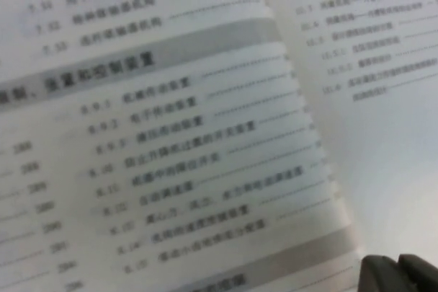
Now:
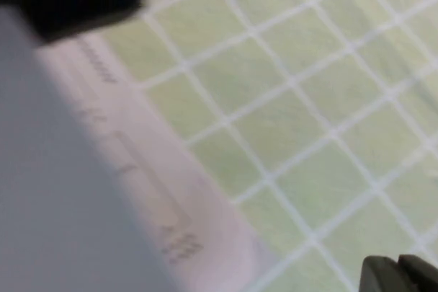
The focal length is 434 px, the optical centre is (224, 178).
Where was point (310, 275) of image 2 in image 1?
out of view
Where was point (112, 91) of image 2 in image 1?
out of view
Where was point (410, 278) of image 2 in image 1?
on the gripper
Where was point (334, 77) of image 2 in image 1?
out of view
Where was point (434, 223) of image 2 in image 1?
out of view
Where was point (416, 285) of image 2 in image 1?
on the gripper
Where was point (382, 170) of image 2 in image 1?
out of view
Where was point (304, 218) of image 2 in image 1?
out of view
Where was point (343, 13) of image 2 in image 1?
out of view
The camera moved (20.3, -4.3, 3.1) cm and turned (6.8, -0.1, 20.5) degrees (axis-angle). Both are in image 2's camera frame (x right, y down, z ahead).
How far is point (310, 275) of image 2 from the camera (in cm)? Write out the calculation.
Match in image 1: out of view, so can't triangulate
Estimated depth ≈ 20.2 cm
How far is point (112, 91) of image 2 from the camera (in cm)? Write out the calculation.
Match in image 1: out of view, so can't triangulate
Estimated depth ≈ 19.3 cm
